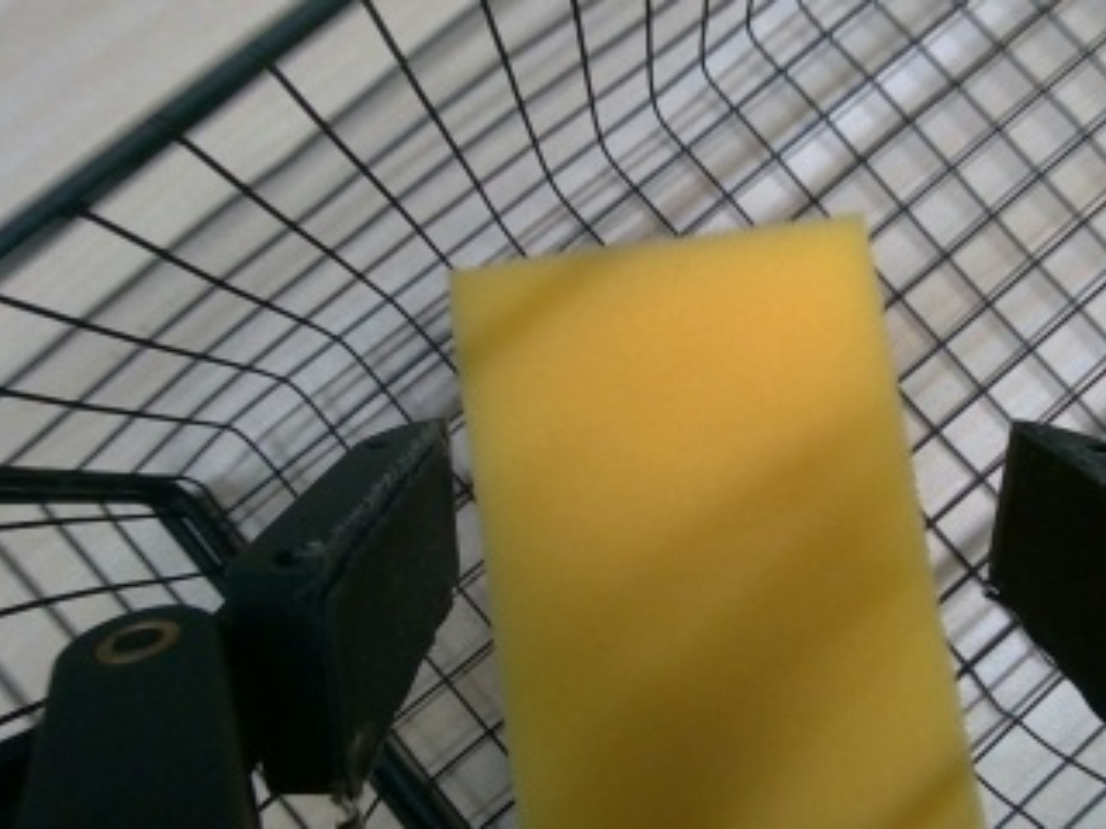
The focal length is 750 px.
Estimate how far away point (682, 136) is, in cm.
15.7
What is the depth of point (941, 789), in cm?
10.6
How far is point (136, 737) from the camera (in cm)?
5.2
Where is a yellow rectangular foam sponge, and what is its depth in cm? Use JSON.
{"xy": [713, 533], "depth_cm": 11.1}
